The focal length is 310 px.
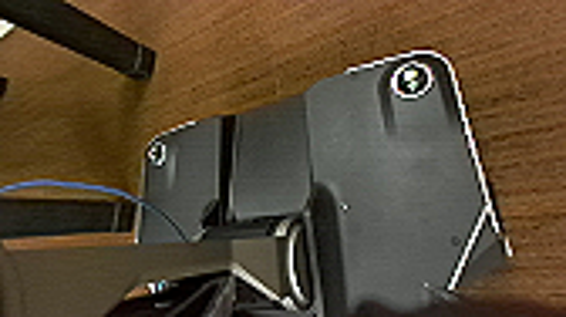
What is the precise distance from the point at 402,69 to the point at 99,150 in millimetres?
972

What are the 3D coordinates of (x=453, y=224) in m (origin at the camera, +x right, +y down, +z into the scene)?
(0.222, 0.086, 0.396)

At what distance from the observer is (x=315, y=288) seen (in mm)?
441

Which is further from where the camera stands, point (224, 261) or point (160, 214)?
point (160, 214)

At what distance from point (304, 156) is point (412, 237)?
0.722ft

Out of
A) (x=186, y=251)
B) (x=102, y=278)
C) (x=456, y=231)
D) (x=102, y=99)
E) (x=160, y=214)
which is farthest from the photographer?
(x=102, y=99)

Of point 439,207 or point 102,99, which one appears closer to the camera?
point 439,207

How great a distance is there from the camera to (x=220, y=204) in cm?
58.2

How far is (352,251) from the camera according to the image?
1.459 ft

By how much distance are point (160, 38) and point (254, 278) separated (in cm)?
88.2

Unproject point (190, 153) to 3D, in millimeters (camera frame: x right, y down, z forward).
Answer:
(-196, -11, 649)

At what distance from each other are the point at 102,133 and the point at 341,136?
92.2cm

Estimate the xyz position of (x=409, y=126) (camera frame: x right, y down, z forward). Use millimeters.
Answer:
(186, -47, 447)

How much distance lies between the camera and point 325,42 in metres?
0.682

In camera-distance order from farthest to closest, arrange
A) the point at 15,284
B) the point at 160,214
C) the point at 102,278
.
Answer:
the point at 160,214, the point at 102,278, the point at 15,284

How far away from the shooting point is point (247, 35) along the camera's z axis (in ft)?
2.644

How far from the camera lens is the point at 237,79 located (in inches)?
30.00

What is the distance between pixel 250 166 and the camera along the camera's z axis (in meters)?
0.609

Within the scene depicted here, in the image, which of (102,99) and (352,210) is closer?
(352,210)

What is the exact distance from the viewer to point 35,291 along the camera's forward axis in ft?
0.532

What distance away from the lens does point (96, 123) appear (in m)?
1.115

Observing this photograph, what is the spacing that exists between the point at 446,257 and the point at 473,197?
3.37 inches

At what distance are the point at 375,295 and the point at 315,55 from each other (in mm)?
494
